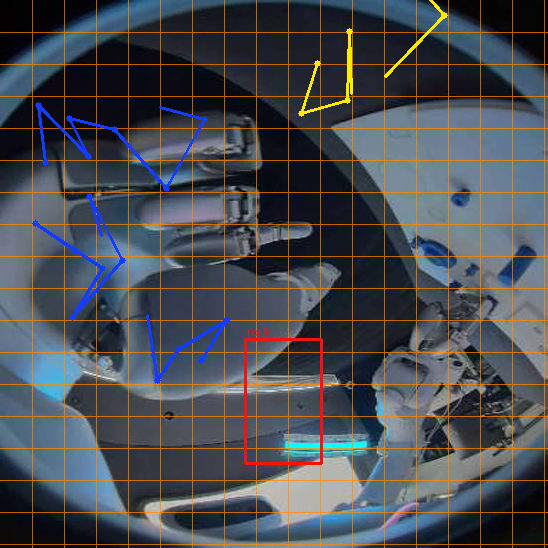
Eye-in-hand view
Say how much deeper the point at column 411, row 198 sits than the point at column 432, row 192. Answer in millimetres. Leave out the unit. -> 40
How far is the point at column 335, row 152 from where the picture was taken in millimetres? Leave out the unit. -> 212
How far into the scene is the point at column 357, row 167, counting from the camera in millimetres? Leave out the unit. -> 213
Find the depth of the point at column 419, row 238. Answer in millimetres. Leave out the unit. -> 238
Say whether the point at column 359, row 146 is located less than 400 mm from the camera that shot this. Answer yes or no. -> yes
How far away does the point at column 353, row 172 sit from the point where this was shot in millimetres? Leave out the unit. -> 239
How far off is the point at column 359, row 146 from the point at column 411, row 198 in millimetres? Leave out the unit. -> 92
